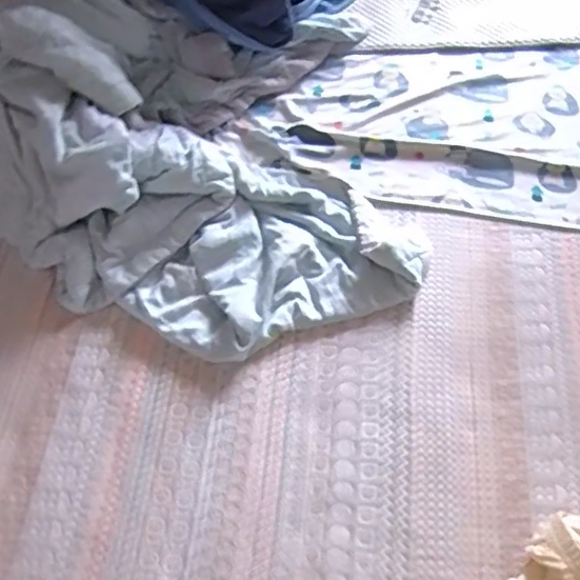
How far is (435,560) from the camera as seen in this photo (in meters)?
0.789

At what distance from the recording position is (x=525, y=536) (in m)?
0.790

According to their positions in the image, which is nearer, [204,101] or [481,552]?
[481,552]

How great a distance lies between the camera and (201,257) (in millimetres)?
963

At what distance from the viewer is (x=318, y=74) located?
3.858ft

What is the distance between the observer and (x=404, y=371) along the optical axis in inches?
35.44

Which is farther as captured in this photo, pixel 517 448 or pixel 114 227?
pixel 114 227

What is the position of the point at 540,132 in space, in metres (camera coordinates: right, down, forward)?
(0.419, -0.264, 1.103)

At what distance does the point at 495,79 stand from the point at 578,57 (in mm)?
176

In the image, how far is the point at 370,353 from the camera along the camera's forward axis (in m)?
0.914

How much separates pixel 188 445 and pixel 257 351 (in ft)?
0.477

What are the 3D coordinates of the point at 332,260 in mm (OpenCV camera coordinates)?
(60, -43, 964)

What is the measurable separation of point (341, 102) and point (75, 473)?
700 millimetres

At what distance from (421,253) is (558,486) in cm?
34.4

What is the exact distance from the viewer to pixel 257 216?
1008mm

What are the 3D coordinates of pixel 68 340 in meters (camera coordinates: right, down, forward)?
(-0.287, 0.063, 0.926)

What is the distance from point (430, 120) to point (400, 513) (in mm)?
632

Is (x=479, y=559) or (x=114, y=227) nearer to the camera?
(x=479, y=559)

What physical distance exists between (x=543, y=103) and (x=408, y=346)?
1.727 ft

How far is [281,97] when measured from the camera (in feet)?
3.752

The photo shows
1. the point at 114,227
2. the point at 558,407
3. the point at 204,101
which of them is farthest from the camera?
the point at 204,101

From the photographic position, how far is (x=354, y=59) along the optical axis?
119.6cm

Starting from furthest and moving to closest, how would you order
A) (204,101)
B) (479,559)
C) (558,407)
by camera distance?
(204,101) > (558,407) > (479,559)
